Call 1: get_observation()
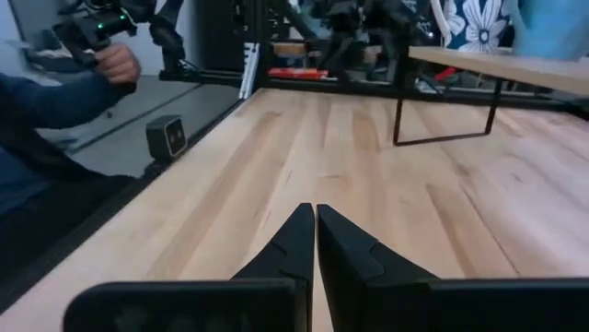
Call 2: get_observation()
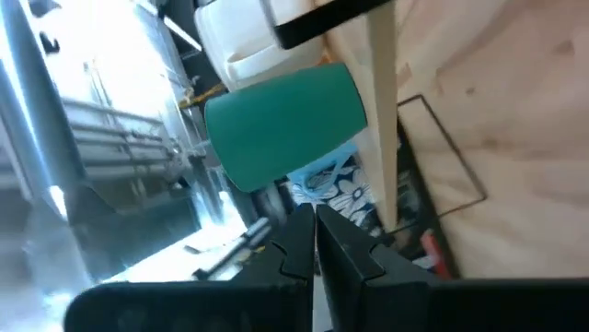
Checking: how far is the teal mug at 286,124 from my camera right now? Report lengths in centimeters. 20.9
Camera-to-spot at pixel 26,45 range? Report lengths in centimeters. 149.6
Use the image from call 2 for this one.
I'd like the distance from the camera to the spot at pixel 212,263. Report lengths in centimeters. 272.7
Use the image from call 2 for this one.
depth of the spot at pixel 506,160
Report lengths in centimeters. 32.2
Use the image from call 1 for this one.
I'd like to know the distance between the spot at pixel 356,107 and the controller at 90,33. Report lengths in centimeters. 52.7
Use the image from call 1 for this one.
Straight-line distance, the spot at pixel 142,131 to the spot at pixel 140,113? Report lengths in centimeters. 51.1
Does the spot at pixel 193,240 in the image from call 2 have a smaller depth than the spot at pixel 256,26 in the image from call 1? No.
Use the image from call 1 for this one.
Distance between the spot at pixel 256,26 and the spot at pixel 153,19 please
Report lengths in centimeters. 26.0
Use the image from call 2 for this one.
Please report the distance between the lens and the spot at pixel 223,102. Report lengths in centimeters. 21.4
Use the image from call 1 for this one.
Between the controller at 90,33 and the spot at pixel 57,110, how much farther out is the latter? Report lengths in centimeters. 19.0
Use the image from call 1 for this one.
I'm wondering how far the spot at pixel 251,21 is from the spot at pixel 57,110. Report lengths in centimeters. 51.7
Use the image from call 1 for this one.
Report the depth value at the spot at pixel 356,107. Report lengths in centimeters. 65.1
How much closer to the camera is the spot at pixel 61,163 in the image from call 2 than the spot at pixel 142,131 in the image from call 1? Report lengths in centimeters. 99.8
